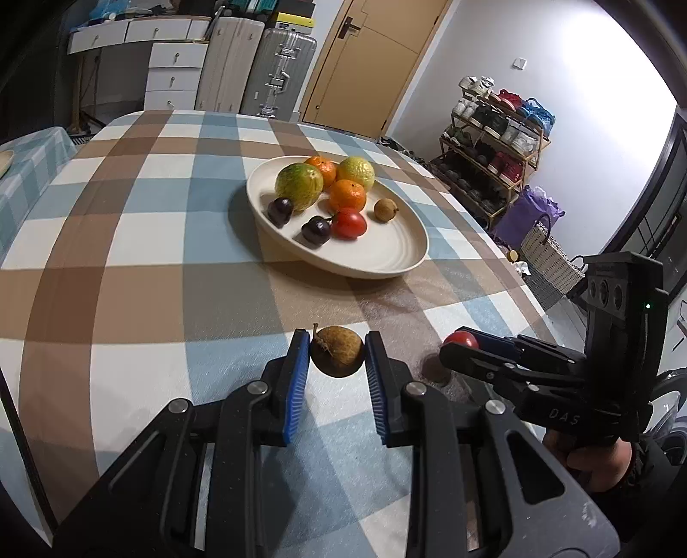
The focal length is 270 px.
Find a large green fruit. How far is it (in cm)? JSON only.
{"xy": [299, 181], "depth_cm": 22.5}
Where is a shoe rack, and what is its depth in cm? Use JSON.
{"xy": [530, 163], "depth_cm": 122.0}
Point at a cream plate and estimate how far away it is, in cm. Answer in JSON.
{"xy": [394, 247], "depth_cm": 28.1}
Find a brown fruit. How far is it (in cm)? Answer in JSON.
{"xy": [337, 353], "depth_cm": 11.3}
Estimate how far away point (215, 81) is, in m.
1.15
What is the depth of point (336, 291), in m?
0.21
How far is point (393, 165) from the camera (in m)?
0.52
